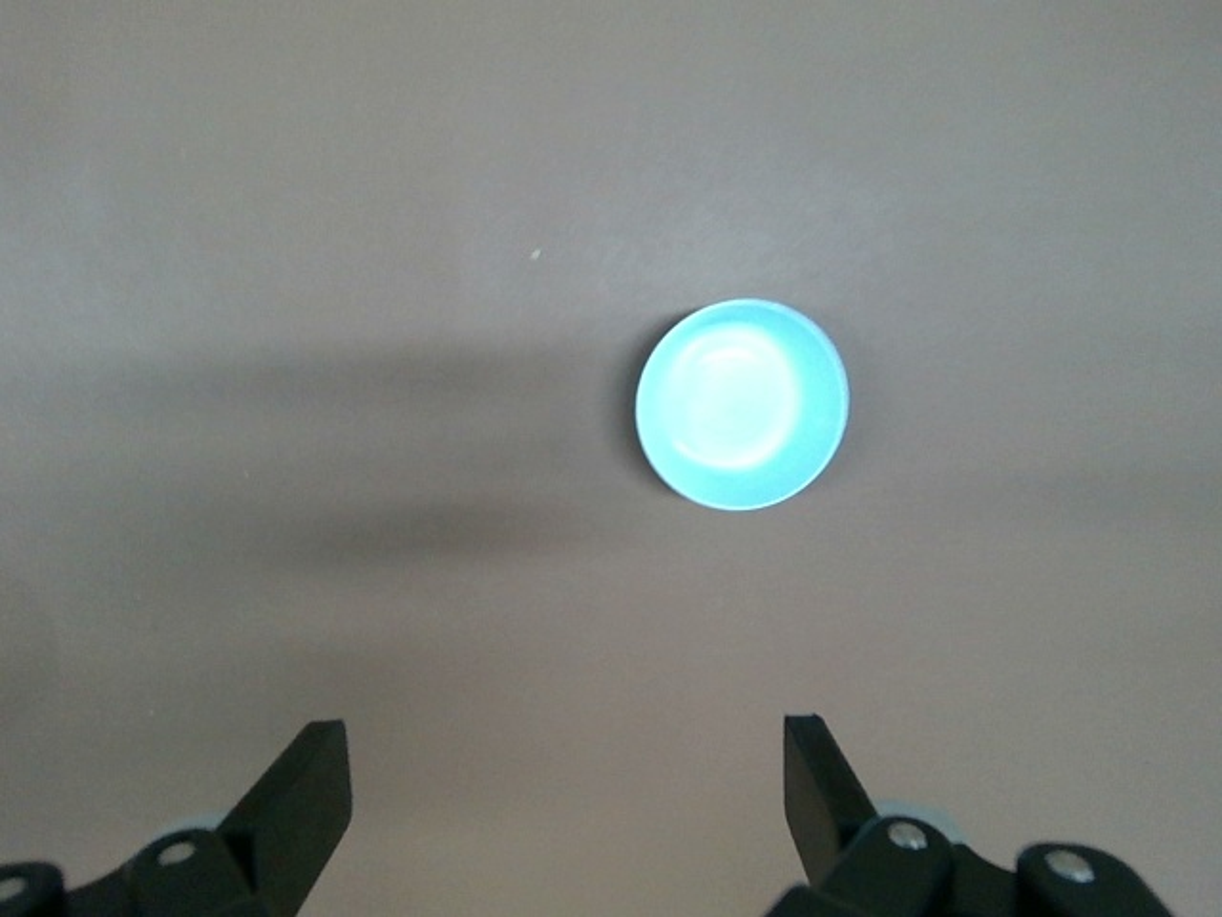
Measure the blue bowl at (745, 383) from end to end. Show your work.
Physical size ≈ 12.2 cm
Endpoints: (636, 405), (846, 405)
Apparent size = 846 - 636 = 210 px
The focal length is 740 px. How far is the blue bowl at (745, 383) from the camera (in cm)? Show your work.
Depth = focal length * physical size / apparent size = 740 * 12.2 / 210 = 43.0 cm
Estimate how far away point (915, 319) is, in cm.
44.9
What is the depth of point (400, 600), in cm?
47.2
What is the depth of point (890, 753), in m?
0.51
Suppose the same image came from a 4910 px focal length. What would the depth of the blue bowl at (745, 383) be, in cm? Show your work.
Depth = focal length * physical size / apparent size = 4910 * 12.2 / 210 = 285.2 cm
